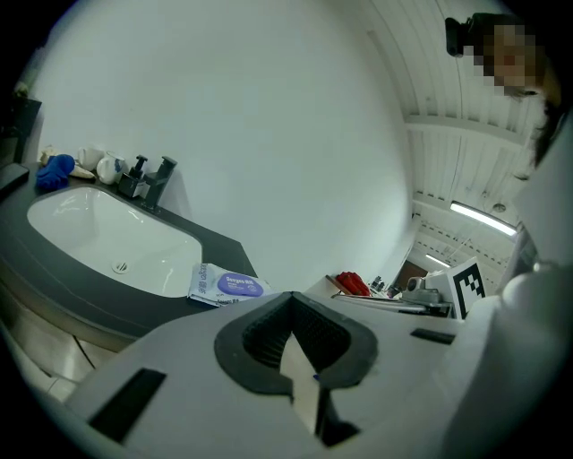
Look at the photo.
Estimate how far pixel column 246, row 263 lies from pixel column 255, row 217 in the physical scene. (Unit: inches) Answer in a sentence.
The distance is about 9.1 inches.
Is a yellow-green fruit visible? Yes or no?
no
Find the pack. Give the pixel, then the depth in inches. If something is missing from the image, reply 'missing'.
column 229, row 287, 10.3 inches
